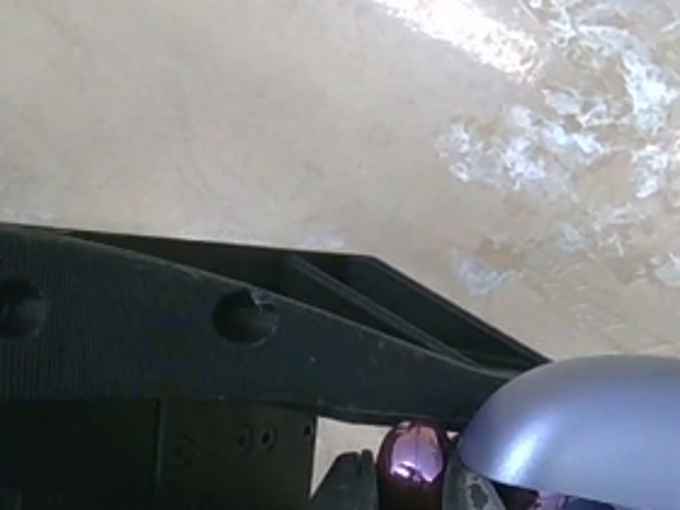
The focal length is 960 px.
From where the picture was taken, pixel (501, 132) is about 40.0 cm away.
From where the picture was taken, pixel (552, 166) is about 39.3 cm away.
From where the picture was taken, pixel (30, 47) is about 47.8 cm away.
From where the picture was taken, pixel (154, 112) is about 45.5 cm away.
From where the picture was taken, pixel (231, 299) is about 14.4 cm away.
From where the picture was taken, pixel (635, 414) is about 12.8 cm away.
